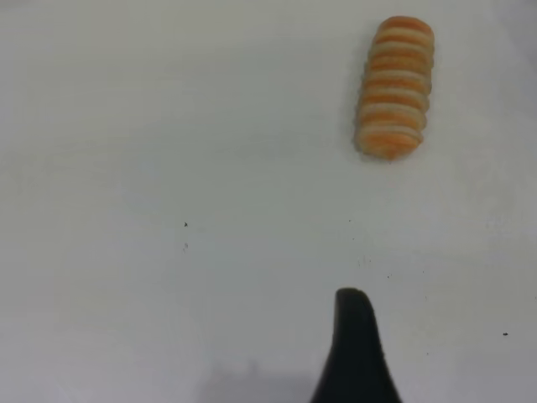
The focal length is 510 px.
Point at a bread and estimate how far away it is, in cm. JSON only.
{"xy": [396, 86], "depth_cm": 48.0}
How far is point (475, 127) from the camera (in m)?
0.51
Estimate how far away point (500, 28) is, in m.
0.54
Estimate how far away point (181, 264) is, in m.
0.47
